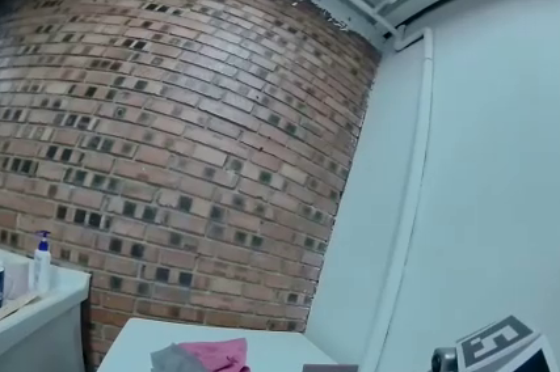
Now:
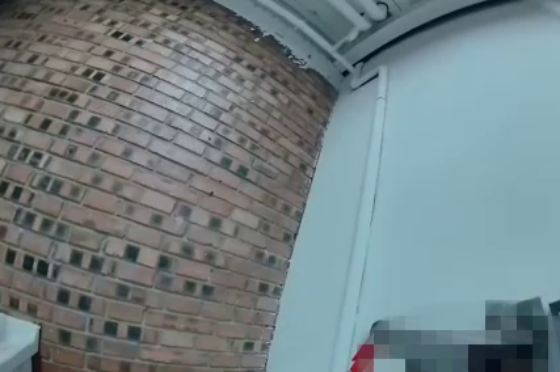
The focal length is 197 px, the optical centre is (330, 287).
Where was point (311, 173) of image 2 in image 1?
[357, 132]
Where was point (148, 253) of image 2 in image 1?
[201, 204]
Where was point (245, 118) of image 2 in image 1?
[291, 78]
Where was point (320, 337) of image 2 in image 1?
[365, 289]
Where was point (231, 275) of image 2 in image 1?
[279, 228]
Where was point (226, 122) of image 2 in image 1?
[272, 82]
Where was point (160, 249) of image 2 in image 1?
[212, 200]
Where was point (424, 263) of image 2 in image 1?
[474, 218]
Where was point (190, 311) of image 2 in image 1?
[240, 260]
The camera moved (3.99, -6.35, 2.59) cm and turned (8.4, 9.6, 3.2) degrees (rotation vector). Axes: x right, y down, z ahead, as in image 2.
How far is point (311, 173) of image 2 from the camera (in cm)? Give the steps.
Same point in image 1: (357, 132)
Lens distortion: too large to triangulate
Depth ~ 92.6 cm
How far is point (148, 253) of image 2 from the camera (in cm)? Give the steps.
Same point in image 1: (201, 204)
Lens distortion: too large to triangulate
Depth ~ 49.4 cm
